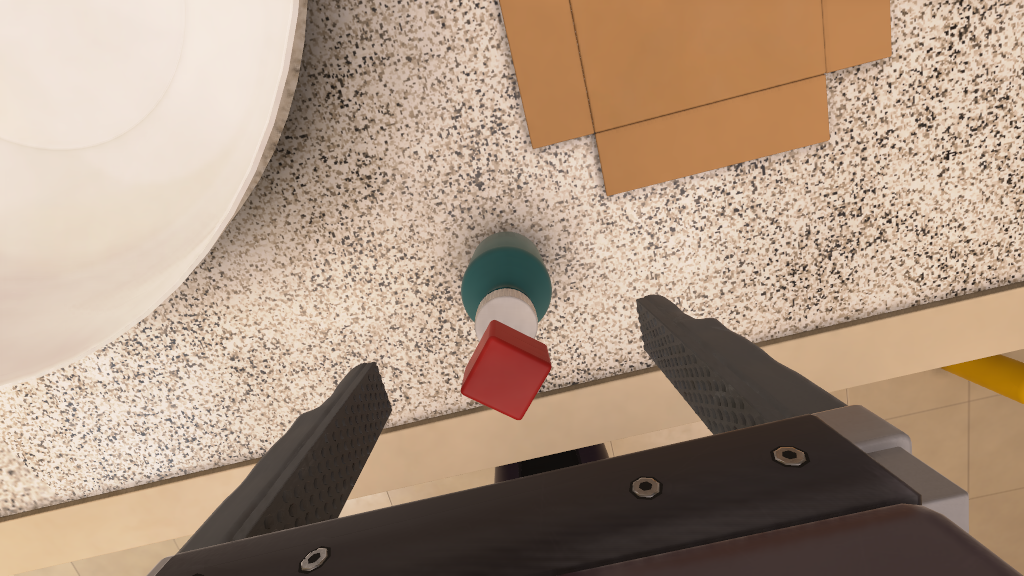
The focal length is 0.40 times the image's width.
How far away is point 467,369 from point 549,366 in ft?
0.109

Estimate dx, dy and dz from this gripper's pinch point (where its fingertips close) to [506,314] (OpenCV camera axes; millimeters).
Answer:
(-2, -16, 32)

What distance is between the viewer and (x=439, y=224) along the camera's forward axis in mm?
363

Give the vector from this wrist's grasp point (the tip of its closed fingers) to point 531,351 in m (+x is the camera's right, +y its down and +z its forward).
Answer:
(0.008, -0.005, -0.023)

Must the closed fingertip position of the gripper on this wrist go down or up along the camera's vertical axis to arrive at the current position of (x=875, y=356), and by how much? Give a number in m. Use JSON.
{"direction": "down", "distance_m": 0.032}

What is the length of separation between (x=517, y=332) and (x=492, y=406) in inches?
1.19

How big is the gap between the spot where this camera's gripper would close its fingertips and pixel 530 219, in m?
0.200

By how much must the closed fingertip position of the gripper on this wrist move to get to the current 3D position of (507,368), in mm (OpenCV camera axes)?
(-1, 0, -26)

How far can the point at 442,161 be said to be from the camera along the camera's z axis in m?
0.351

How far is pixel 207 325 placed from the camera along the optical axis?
38.2cm

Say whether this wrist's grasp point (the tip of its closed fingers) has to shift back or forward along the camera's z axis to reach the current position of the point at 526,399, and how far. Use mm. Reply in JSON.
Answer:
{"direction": "back", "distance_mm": 23}

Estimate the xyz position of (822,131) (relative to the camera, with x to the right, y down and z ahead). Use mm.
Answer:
(244, -123, 341)

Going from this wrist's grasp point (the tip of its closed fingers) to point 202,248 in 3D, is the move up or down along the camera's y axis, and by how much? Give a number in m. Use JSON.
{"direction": "up", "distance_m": 0.049}

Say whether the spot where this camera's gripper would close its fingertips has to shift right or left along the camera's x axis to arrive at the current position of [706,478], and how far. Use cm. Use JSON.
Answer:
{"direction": "right", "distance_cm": 2.8}

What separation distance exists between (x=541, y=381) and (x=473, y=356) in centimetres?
3.0

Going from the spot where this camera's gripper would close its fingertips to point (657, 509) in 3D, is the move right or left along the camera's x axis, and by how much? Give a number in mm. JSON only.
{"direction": "right", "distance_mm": 20}

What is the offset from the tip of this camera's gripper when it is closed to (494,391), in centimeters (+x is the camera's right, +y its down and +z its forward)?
(-0.6, 0.9, -2.4)

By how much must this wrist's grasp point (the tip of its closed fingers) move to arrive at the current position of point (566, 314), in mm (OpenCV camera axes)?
(49, -5, 200)

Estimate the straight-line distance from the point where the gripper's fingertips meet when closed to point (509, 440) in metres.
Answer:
0.245

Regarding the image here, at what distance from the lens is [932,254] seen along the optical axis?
37.4cm
